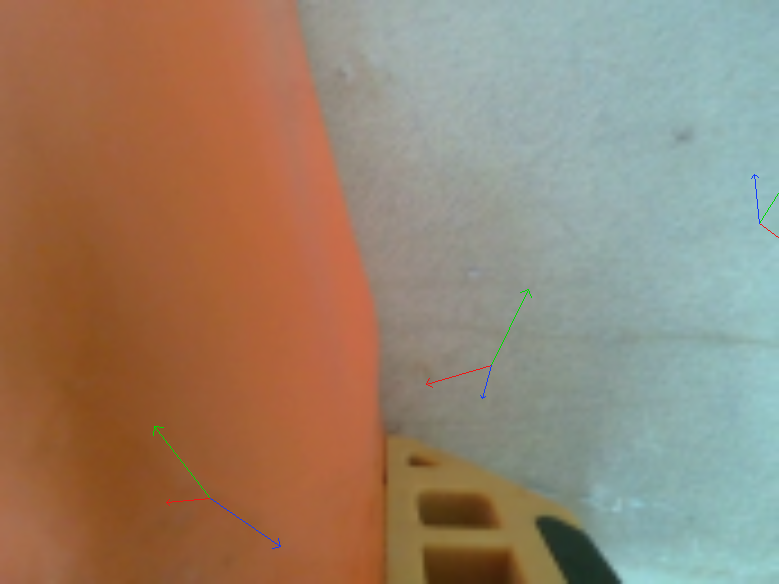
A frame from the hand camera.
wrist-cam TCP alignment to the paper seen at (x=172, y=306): 38 mm to the left, then 32 mm up
